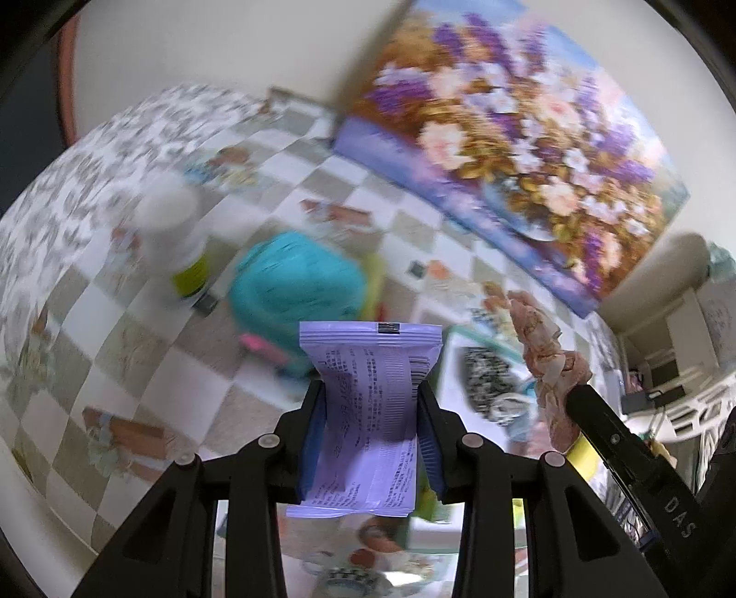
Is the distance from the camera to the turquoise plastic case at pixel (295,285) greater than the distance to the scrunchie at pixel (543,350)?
yes

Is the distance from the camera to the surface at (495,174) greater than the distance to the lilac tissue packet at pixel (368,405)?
yes

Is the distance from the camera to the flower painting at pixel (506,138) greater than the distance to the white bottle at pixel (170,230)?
yes

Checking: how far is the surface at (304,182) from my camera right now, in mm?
343 millimetres

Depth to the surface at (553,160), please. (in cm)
31.3 centimetres

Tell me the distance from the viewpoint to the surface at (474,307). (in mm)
352 millimetres

